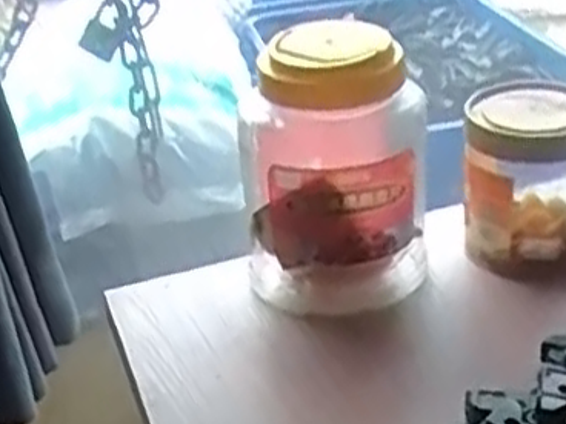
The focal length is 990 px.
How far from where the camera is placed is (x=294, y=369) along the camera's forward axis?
0.596 m

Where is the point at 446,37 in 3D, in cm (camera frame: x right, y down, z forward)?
(27.1, -28.9, 165.1)

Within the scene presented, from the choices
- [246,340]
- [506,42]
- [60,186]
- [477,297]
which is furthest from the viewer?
[506,42]

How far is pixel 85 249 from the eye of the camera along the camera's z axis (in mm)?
1168

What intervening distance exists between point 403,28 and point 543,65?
281 millimetres

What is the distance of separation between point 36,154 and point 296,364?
68.1 centimetres

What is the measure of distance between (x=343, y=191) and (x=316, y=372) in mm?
111

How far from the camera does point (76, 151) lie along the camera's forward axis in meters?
1.208

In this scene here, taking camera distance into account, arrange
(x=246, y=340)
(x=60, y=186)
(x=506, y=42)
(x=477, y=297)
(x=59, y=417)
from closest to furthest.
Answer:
1. (x=246, y=340)
2. (x=477, y=297)
3. (x=60, y=186)
4. (x=59, y=417)
5. (x=506, y=42)

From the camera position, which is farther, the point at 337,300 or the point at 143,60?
the point at 143,60

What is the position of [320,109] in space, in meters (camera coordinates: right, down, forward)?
(0.021, -0.057, 0.555)

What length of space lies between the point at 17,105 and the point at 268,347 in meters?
0.685

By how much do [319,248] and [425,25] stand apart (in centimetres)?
116.9

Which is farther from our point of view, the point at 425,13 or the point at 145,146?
the point at 425,13

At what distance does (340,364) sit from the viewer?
61.5 centimetres

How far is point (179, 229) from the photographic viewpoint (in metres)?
1.201

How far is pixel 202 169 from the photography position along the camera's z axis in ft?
4.173

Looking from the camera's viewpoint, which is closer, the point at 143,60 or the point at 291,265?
the point at 291,265

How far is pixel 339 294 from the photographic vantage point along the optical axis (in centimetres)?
64.7

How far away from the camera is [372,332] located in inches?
24.61

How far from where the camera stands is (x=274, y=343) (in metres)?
0.598

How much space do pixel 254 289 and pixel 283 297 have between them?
3.3 centimetres

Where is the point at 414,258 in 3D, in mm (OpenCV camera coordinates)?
(86, 31, 655)
